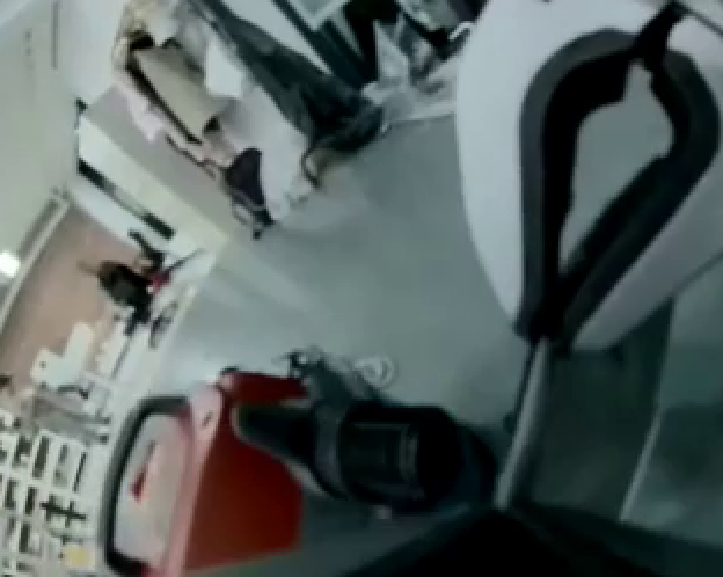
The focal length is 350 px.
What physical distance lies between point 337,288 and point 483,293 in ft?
1.874

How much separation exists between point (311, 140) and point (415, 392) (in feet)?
5.372

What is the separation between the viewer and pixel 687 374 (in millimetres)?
328

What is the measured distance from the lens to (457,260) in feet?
2.660

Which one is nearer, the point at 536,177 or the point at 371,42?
the point at 536,177

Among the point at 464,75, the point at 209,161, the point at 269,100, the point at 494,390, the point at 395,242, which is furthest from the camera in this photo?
the point at 209,161

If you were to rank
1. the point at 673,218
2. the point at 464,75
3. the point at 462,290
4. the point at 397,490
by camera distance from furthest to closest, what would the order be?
the point at 462,290
the point at 397,490
the point at 464,75
the point at 673,218

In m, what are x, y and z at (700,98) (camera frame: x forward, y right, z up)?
(0.064, 0.090, 0.061)

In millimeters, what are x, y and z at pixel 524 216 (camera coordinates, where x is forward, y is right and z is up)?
(101, 50, 24)

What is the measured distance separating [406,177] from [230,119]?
4.789ft

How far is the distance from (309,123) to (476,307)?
154.9 centimetres

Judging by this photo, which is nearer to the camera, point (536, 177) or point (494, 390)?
point (536, 177)

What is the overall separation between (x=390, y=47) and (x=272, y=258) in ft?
3.590

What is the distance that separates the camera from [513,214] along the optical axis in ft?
0.340

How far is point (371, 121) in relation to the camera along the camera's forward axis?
1867 mm

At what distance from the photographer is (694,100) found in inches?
2.58

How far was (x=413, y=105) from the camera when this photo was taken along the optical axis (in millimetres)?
1588

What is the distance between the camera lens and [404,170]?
4.467 feet

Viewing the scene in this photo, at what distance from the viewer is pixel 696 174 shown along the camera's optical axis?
0.068 metres

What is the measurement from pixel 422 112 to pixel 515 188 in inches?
66.81

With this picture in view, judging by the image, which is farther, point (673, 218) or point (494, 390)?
point (494, 390)

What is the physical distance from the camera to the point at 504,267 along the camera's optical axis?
11.2 cm

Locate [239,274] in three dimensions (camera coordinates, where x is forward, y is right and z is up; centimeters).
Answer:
(212.0, -69.9, 8.5)
